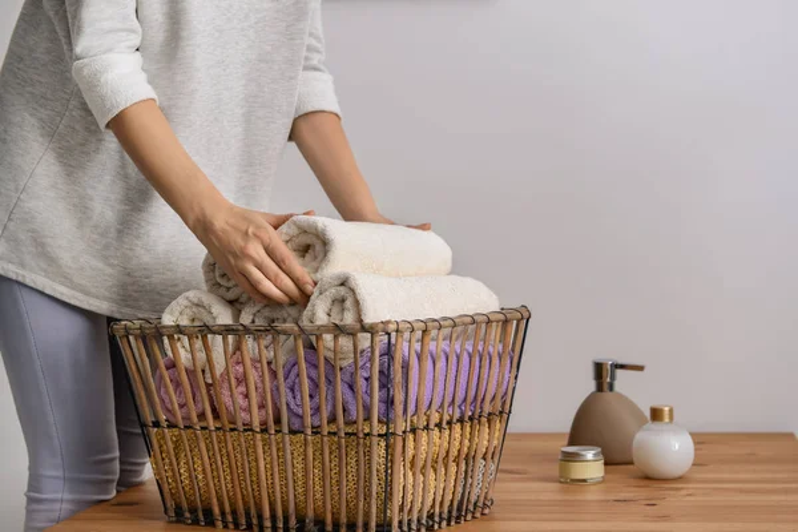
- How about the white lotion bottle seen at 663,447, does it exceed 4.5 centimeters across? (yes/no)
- Yes.
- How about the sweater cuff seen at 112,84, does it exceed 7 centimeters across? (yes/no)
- Yes.
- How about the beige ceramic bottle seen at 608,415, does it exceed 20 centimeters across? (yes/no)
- No.
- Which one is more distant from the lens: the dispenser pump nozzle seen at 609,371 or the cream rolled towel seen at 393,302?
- The dispenser pump nozzle.
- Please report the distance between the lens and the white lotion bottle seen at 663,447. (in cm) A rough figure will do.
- 206 centimeters.
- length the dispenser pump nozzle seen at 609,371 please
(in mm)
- 78 millimeters.
